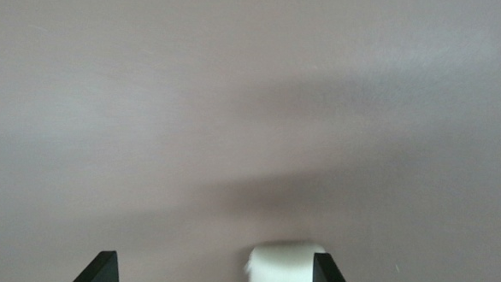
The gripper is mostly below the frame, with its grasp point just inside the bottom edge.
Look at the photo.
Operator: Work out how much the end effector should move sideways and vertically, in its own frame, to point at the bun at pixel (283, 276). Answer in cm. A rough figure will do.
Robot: 5 cm to the right / 5 cm down
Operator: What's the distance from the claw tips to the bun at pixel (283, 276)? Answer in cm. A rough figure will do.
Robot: about 12 cm
